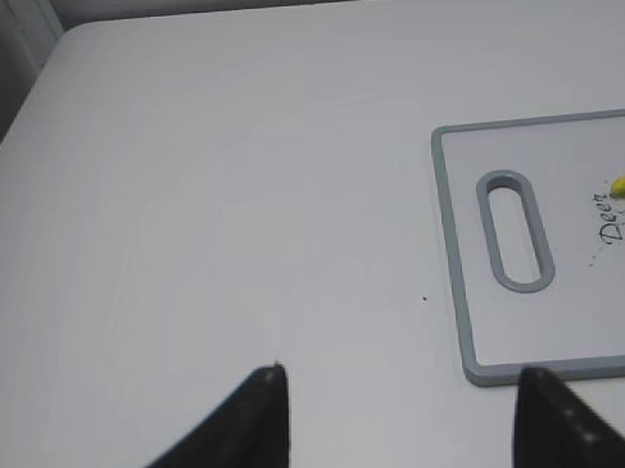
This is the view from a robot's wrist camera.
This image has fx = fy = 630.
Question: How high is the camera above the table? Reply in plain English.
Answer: The camera is 33.8 centimeters above the table.

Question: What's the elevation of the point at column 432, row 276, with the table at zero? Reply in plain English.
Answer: Relative to the table, the height of the point at column 432, row 276 is 0.0 centimeters.

